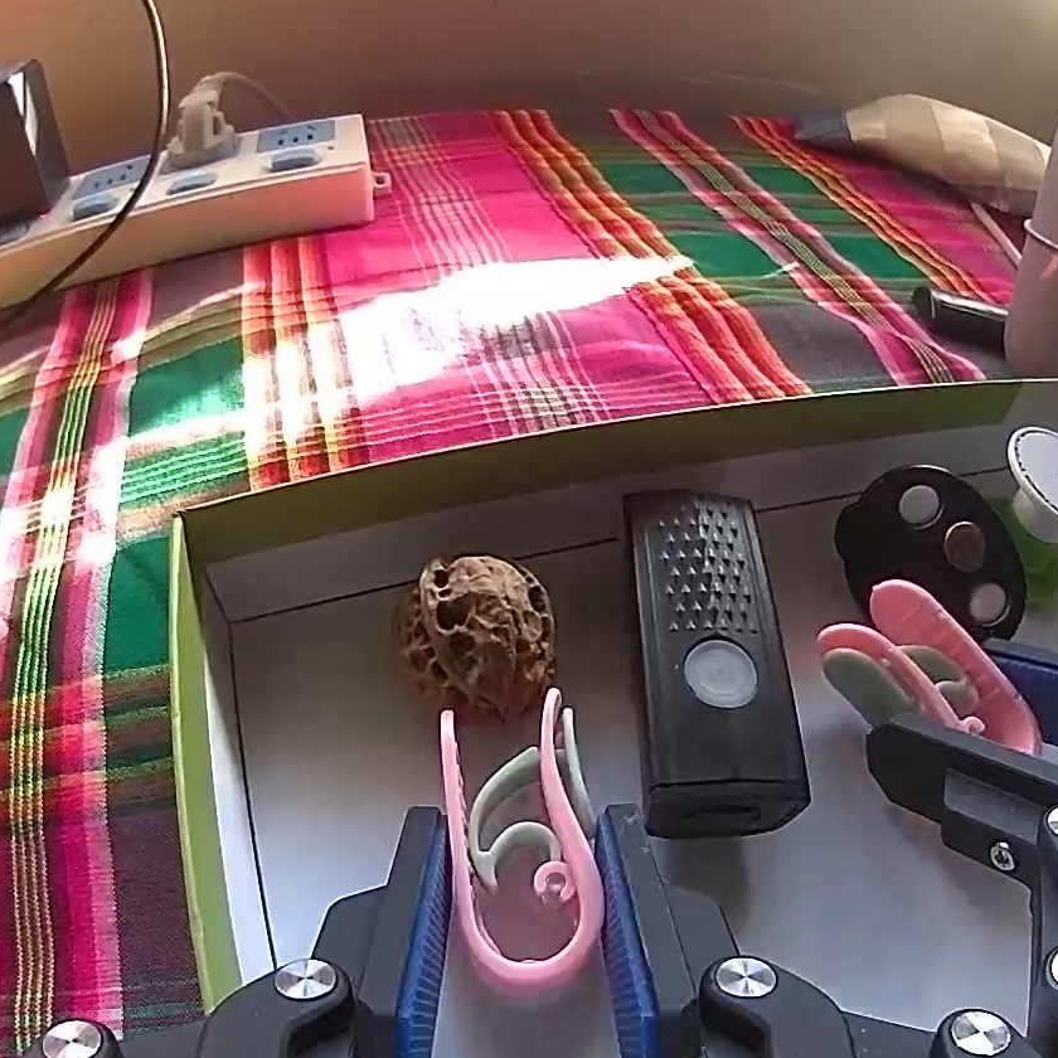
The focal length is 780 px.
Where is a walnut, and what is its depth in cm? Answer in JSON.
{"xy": [472, 626], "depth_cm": 13.0}
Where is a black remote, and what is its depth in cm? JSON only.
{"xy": [718, 718], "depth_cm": 12.4}
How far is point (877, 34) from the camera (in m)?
0.375
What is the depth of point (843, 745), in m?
0.146
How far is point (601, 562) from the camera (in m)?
0.168
